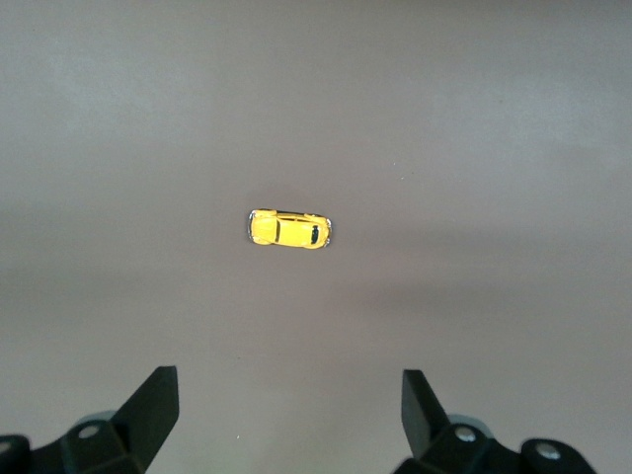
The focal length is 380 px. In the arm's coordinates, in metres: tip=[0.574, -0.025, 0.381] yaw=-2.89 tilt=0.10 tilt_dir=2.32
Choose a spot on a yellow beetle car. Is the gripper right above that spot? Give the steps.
Yellow beetle car: pixel (271, 227)
Where the gripper would land: (294, 229)
Error right in the image ≈ -0.030 m
Error up in the image ≈ 0.003 m
Image right, in the arm's axes = (cos(yaw), sin(yaw)) = (cos(-2.89), sin(-2.89)) = (-0.969, -0.249)
Image up, in the arm's axes = (-sin(yaw), cos(yaw)) = (0.249, -0.969)
Move = error right · image right + error up · image up = -0.030 · (-0.969, -0.249) + 0.003 · (0.249, -0.969) = (0.030, 0.005) m
Goal = tip + move = (0.574, -0.025) + (0.030, 0.005) = (0.604, -0.020) m
Distance to move = √(0.030² + 0.005²) = 0.030 m
Lined up (within 0.02 m)? 0.030 ≥ 0.02, so no
